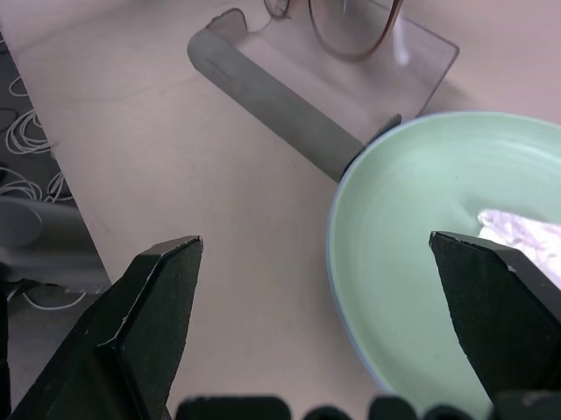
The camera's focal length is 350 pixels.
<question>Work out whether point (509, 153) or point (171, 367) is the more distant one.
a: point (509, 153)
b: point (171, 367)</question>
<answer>a</answer>
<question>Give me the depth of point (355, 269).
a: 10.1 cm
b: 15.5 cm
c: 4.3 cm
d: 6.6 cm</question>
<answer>b</answer>
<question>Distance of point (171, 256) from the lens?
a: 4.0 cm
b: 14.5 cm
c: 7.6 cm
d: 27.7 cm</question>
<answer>c</answer>
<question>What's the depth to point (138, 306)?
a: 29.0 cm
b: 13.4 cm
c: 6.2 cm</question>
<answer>c</answer>
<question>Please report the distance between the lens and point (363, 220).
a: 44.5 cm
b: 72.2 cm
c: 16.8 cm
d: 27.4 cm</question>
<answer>c</answer>
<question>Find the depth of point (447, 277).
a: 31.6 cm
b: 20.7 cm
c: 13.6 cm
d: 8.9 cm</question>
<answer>d</answer>
